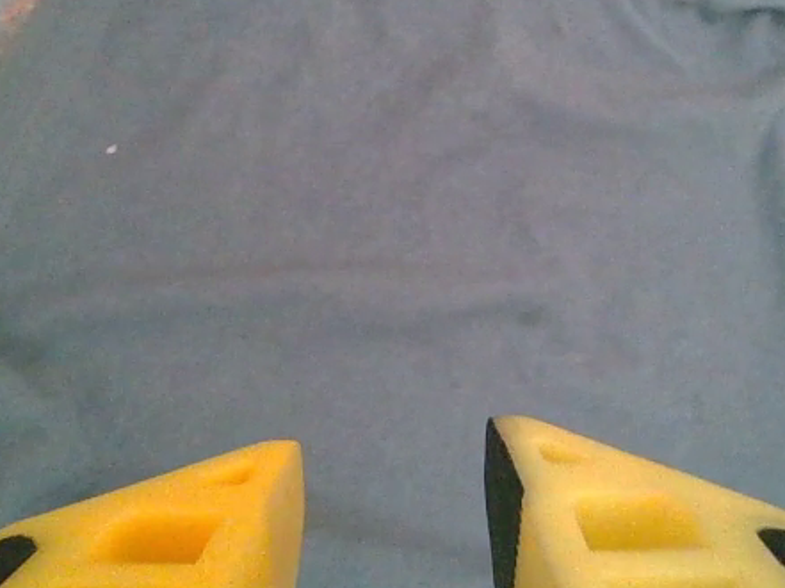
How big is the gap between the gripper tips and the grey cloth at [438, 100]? 19.7 centimeters
